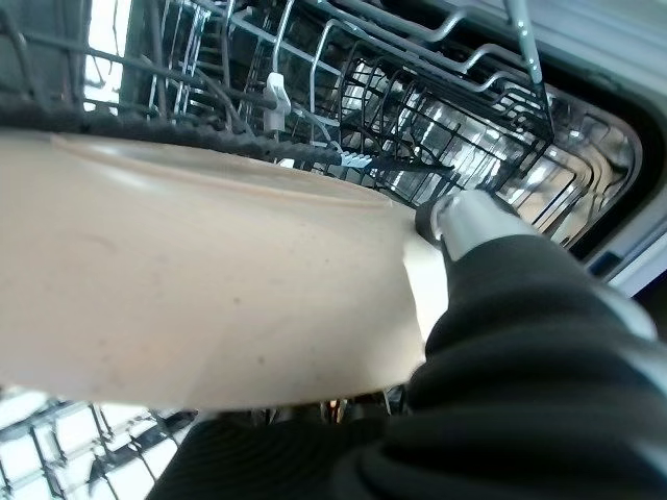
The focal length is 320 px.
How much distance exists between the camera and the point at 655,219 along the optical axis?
0.546 ft

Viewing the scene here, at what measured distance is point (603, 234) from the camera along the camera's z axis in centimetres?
18.6
